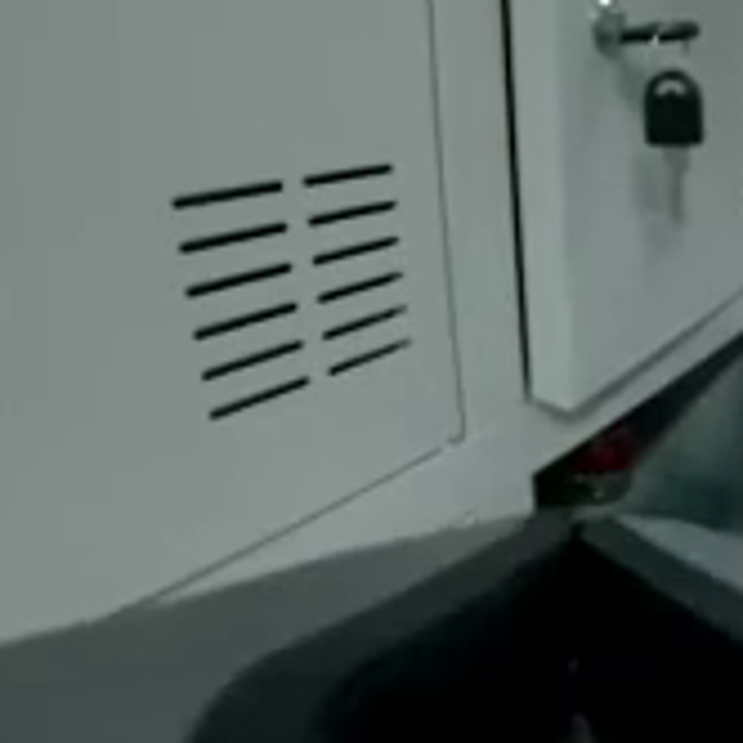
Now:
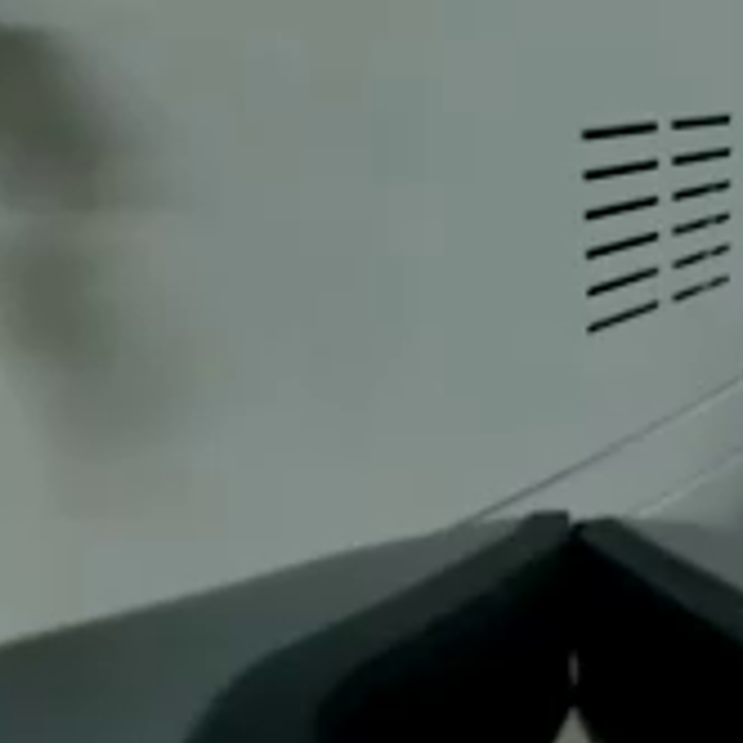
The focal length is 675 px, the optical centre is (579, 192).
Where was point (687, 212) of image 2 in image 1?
[336, 276]
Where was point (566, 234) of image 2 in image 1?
[168, 315]
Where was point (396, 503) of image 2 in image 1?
[9, 603]
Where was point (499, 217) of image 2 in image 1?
[77, 303]
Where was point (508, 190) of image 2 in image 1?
[85, 273]
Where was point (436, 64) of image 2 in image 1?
out of view
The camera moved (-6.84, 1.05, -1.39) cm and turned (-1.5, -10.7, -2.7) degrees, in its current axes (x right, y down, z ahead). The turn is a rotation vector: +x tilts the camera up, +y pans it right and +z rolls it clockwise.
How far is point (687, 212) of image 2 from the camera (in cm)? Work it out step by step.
In image 1: (336, 276)
Lens distortion: too large to triangulate
Estimated depth ≈ 21.3 cm
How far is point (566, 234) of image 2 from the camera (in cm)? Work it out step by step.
In image 1: (168, 315)
Lens distortion: too large to triangulate
Estimated depth ≈ 18.1 cm
